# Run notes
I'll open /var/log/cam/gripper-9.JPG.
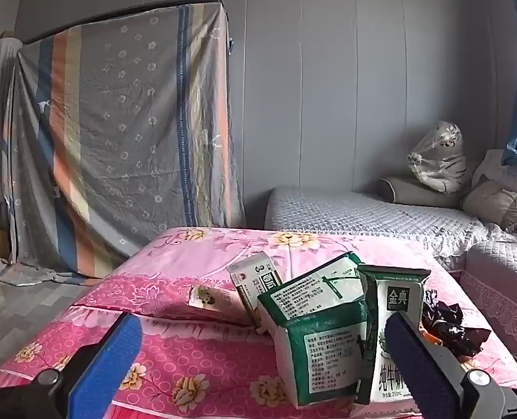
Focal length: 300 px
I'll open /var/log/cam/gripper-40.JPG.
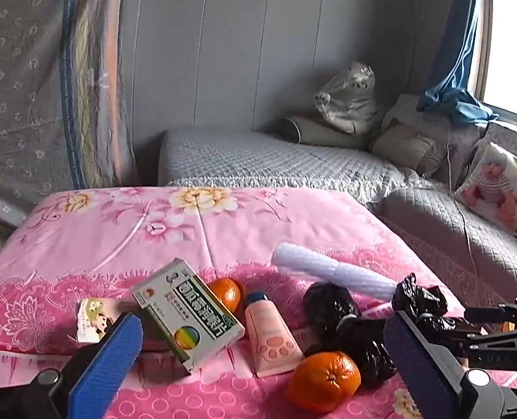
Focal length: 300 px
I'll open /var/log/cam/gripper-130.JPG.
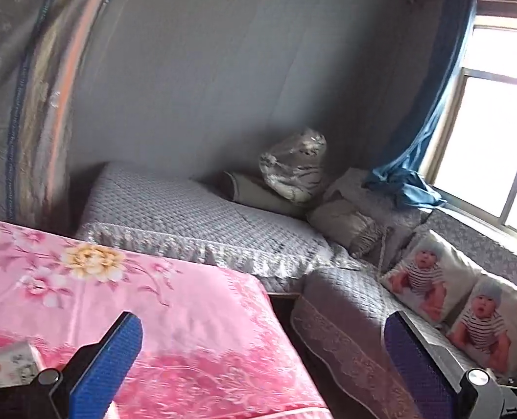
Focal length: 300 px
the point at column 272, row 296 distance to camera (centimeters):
123.4
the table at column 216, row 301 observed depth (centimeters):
52.7
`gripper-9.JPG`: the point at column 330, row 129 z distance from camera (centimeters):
202.8
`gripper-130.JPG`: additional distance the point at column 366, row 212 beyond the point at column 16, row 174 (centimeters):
76.4
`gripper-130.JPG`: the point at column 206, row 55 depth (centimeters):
170.8
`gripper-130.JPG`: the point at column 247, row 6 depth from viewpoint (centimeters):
167.2
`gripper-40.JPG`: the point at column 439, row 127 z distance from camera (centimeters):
158.6
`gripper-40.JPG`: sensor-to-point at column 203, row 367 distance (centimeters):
25.1
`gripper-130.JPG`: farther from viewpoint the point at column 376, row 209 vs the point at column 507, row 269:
point at column 376, row 209
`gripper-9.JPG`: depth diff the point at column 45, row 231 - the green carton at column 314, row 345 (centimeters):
136.6
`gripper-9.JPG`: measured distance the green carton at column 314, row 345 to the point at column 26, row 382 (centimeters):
35.2
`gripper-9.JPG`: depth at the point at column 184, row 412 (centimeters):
25.6
